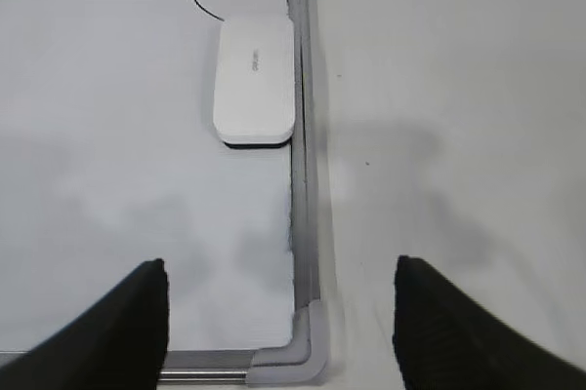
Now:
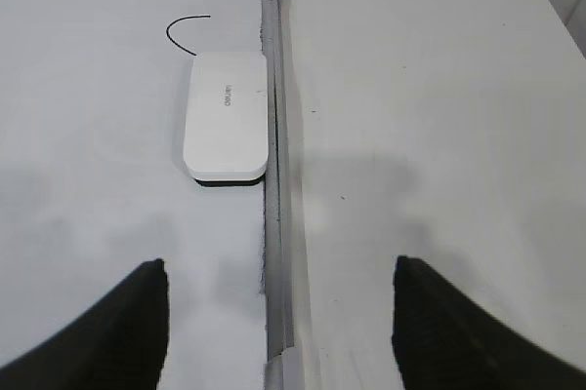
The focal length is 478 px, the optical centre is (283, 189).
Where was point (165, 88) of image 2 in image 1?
[194, 53]
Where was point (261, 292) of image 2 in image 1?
[288, 249]
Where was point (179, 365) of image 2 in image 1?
[212, 314]
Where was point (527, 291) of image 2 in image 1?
[549, 252]
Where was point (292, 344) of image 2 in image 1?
[318, 297]
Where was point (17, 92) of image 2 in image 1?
[52, 58]
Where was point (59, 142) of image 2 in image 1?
[94, 107]
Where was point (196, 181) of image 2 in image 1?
[225, 144]
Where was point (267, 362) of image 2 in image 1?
[294, 312]
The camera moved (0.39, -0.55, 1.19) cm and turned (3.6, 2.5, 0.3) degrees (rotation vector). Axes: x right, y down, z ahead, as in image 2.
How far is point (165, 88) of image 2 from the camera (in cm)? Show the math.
Match in image 1: (194, 53)
Lens distortion: small
With the camera's turn undone = (194, 53) rotated by (-3.6, -2.5, -0.3) degrees = (173, 84)
Disparity in x = 173 - 165 = 8 px, too small to triangulate
Estimated depth ~ 41.6 cm
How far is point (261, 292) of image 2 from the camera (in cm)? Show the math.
Match in image 1: (288, 249)
Lens distortion: small
With the camera's turn undone = (288, 249) rotated by (-3.6, -2.5, -0.3) degrees = (267, 280)
Disparity in y = 280 - 292 = -12 px
Pixels from centre = 280 - 189 = 91 px
Depth = (focal length * move down - pixels from centre * move ahead) / disparity = (478 * (-0.55) - 91 * 1.19) / (-12) = (-262.9 - 108.29) / (-12) = -371.19 / (-12) = 30.9 cm
